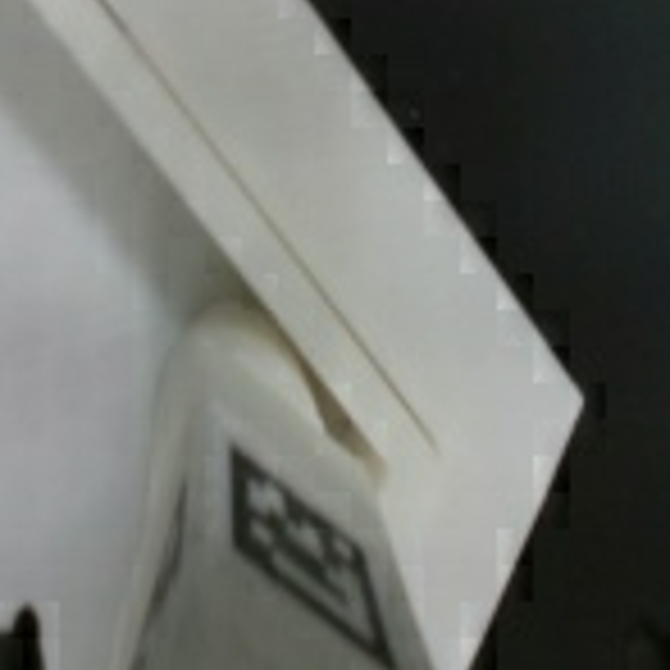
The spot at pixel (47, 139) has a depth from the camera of 0.140 m.
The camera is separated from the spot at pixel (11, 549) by 0.149 m.
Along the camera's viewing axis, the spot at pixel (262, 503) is 0.092 m out.
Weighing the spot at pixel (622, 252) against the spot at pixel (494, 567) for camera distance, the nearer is the spot at pixel (494, 567).
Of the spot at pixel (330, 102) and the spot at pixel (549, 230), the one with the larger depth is the spot at pixel (549, 230).
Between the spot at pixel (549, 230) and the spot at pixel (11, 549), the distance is 0.123 m.
